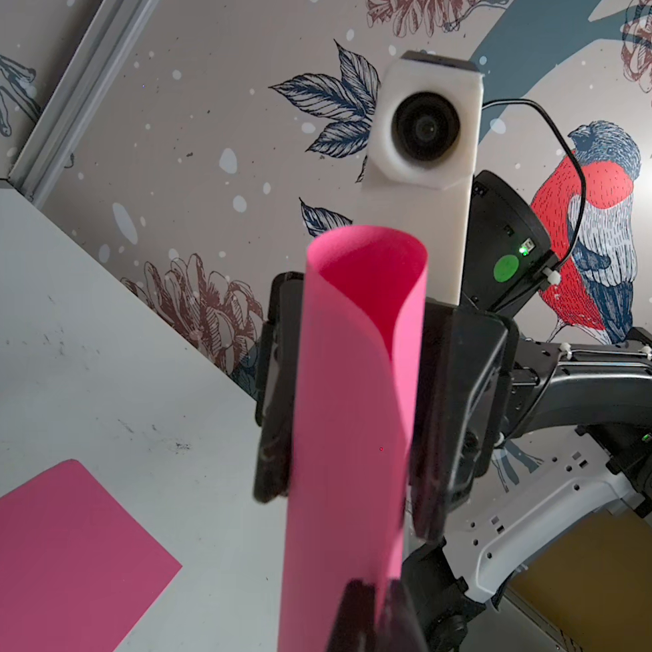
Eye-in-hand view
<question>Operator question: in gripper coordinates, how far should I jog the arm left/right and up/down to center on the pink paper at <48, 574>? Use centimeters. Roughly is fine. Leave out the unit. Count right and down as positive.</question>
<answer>(-26, 22)</answer>
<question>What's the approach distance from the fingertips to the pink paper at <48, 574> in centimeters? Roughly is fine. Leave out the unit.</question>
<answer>17</answer>
